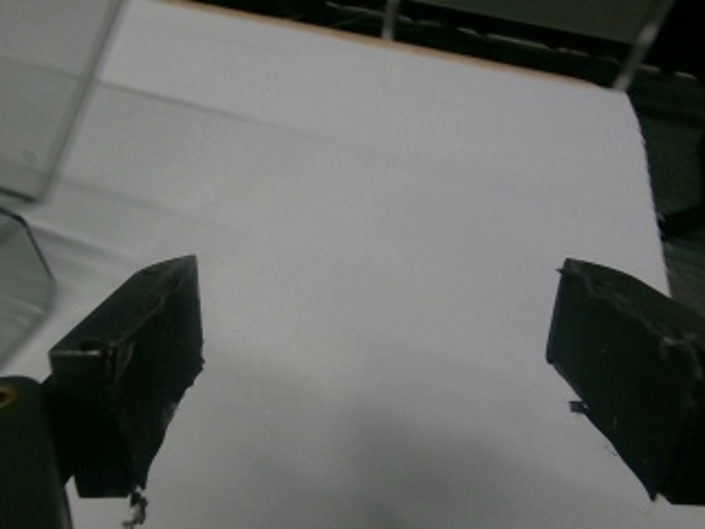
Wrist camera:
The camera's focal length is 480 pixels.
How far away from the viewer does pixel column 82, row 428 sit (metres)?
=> It's 0.063 m away.
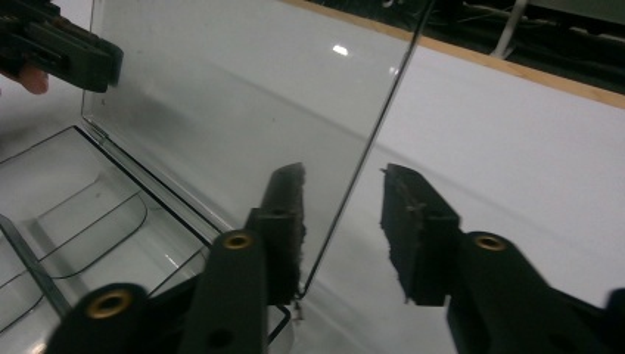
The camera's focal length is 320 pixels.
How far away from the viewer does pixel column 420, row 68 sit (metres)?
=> It's 0.314 m away.
